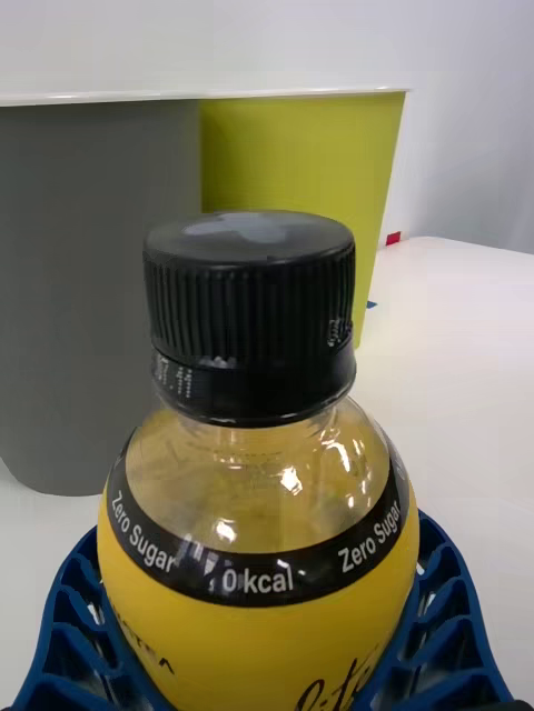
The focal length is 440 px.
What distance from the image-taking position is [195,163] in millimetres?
238

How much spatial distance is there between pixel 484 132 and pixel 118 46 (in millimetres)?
640

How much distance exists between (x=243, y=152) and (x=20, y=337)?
0.193 meters

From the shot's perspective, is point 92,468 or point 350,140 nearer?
point 92,468

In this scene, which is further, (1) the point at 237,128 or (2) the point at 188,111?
(1) the point at 237,128

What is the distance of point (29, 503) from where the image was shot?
0.953ft

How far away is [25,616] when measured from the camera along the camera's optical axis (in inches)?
8.87

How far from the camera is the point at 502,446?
31.6 cm

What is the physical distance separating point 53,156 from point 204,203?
6.58 inches

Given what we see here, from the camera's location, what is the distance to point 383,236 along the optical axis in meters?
0.718

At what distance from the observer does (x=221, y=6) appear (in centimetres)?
40.1

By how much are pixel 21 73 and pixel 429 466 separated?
408 millimetres

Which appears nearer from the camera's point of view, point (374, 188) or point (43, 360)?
point (43, 360)

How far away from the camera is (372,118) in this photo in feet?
1.021

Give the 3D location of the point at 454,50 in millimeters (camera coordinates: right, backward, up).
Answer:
(270, -619, 440)

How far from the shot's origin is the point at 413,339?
461 mm

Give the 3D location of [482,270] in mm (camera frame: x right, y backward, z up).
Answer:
(311, -624, 125)

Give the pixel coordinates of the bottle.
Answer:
(257,489)
